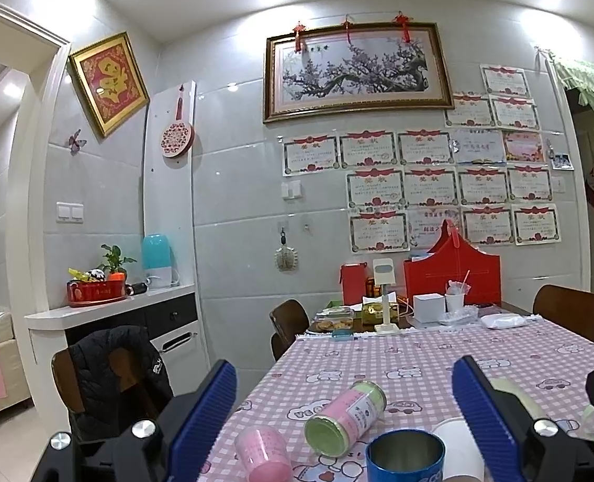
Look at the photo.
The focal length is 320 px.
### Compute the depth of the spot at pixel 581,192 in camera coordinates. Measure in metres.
1.21 m.

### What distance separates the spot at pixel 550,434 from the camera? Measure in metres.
0.05 m.

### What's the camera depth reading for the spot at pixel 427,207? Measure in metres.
1.42 m.

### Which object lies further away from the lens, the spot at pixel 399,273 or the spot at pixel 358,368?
The spot at pixel 399,273.

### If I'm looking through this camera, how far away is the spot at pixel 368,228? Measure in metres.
1.48 m.

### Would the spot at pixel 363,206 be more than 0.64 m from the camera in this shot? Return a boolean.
True

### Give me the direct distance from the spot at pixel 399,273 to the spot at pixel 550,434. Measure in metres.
1.46 m.

